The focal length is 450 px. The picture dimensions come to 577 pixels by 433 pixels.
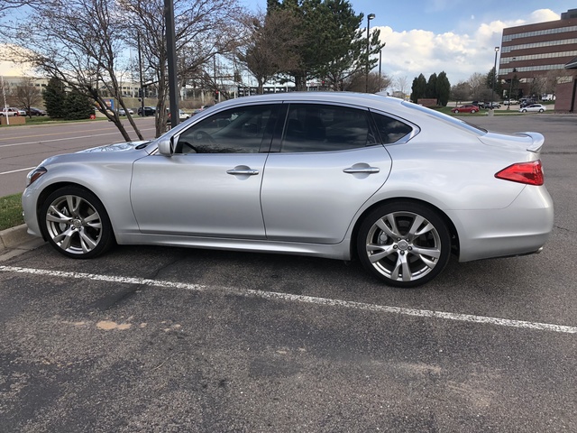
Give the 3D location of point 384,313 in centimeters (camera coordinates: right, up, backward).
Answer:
(75, -76, -352)

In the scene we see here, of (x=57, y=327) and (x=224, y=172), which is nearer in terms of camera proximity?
(x=57, y=327)

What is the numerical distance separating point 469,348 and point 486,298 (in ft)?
2.97

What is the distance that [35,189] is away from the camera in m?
4.65

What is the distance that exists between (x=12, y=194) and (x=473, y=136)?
302 inches

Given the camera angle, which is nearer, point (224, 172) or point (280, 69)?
point (224, 172)

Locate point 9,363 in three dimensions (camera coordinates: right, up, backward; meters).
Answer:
(-1.80, -0.95, -2.90)

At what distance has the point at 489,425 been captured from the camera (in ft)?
7.58

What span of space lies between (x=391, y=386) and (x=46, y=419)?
191 cm

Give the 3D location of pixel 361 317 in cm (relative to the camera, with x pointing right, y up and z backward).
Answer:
(57, -78, -346)

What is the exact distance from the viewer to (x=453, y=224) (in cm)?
368

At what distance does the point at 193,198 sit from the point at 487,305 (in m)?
2.71

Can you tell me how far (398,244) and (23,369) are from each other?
9.45ft

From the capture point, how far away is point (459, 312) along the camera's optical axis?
3525 millimetres

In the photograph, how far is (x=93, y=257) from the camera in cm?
469

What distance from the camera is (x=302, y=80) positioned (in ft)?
121

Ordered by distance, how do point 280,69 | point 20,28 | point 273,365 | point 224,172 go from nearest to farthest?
point 273,365
point 224,172
point 20,28
point 280,69

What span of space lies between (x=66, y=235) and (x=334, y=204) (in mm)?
2833

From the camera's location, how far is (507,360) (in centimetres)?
288

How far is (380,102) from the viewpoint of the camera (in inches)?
158

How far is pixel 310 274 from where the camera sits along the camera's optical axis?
432cm

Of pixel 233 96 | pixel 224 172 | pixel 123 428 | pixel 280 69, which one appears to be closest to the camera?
pixel 123 428

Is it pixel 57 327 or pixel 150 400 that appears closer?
pixel 150 400
